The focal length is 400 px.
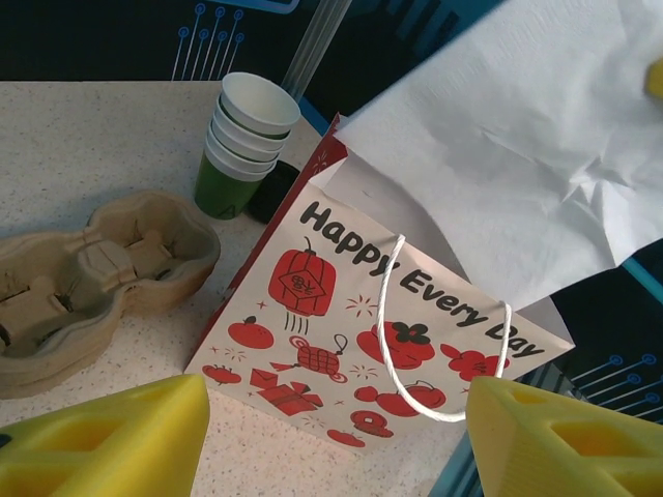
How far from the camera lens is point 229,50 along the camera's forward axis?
708 mm

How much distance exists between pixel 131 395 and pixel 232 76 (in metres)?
0.414

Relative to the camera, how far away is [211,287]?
0.469 meters

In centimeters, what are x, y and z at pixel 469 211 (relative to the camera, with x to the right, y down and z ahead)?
(10.1, -2.6, 29.4)

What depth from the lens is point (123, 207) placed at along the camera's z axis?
14.46 inches

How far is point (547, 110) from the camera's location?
0.709 ft

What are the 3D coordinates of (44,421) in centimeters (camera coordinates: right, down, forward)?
(-4.9, 2.9, 6.7)

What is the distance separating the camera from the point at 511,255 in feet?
0.969

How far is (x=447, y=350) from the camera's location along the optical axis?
28.8 centimetres

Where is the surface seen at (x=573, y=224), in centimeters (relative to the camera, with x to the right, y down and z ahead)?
(16.4, -1.6, 27.2)

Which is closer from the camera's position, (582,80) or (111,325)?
(582,80)

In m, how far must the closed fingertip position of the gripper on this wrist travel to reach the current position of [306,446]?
0.357

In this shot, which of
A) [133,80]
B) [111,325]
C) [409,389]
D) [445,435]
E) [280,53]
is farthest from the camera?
[280,53]

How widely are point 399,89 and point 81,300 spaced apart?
0.957 feet

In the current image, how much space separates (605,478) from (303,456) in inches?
15.55

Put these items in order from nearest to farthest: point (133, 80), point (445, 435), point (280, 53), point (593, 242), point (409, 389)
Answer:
point (593, 242) < point (409, 389) < point (445, 435) < point (133, 80) < point (280, 53)

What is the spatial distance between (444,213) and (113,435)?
0.267 meters

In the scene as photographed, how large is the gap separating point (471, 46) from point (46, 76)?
22.59 inches

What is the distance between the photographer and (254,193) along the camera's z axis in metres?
0.510

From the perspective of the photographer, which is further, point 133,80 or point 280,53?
point 280,53

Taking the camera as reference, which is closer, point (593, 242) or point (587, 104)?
point (587, 104)

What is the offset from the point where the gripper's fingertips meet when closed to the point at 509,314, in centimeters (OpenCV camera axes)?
(10.6, 0.6, 14.8)

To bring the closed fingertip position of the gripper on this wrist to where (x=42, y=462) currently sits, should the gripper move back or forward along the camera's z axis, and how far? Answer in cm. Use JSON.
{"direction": "back", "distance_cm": 3.6}

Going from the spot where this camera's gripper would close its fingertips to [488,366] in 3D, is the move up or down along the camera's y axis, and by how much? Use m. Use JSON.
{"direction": "down", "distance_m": 0.051}

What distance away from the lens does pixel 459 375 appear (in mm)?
305

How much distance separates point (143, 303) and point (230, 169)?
176 mm

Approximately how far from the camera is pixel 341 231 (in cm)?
24.4
